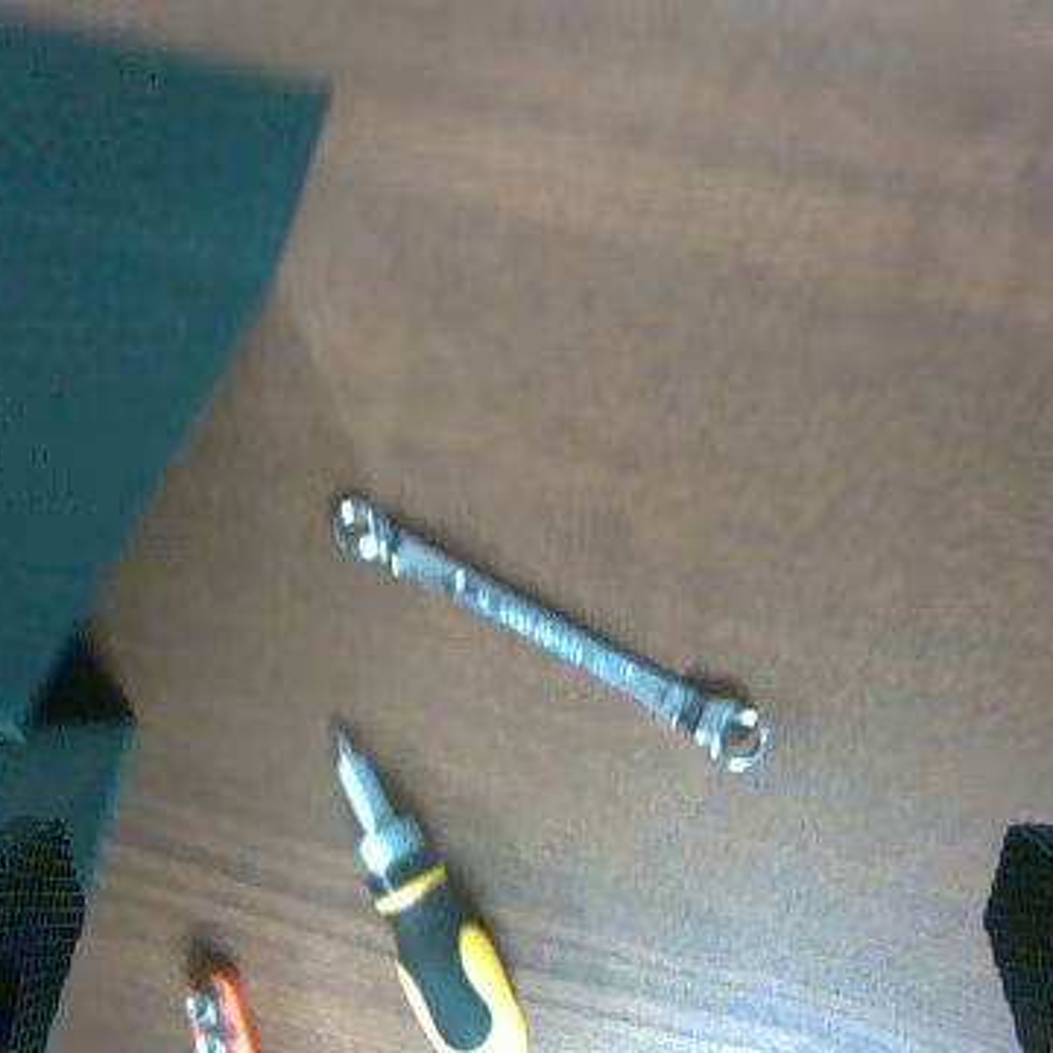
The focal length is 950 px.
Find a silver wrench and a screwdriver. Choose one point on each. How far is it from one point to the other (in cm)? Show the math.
Silver wrench: pixel (726, 726), depth: about 33.0 cm
Screwdriver: pixel (454, 975), depth: about 29.2 cm
Offset across the image: about 11.4 cm
Depth offset = 33.0 - 29.2 = 3.8 cm
Straight-line distance = sqrt(offset across the image^2 + depth offset^2) = sqrt(11.4^2 + 3.8^2) = 12.0 cm
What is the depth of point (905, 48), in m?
0.366
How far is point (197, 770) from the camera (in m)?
0.328
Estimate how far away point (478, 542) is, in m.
0.340
